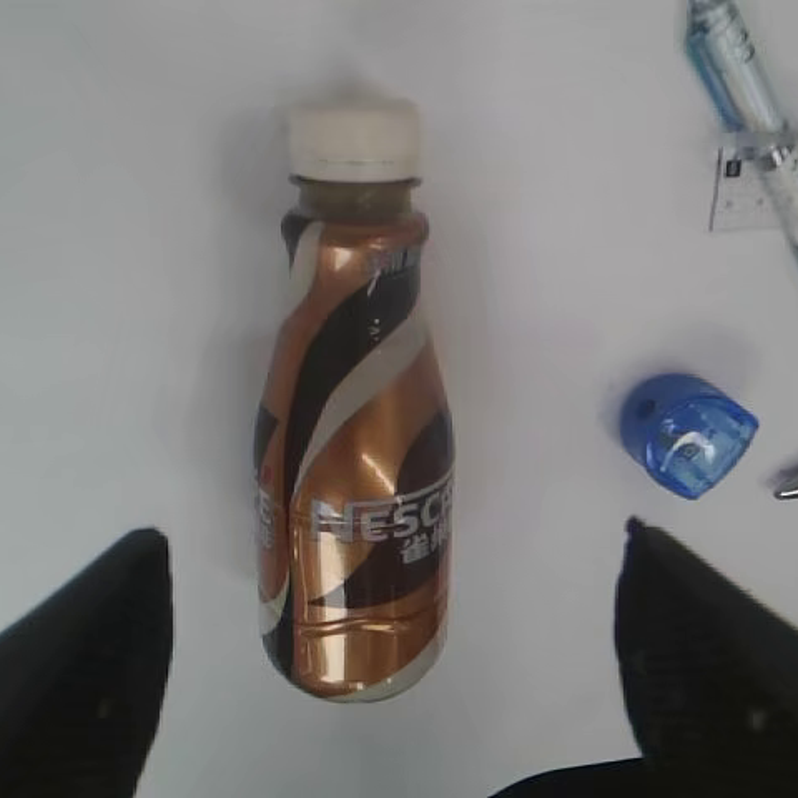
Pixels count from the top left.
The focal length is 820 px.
horizontal and vertical gripper correction for the white cap: left: 1 cm / up: 6 cm
forward distance from fingertips along the approach axis to the white cap: 9 cm
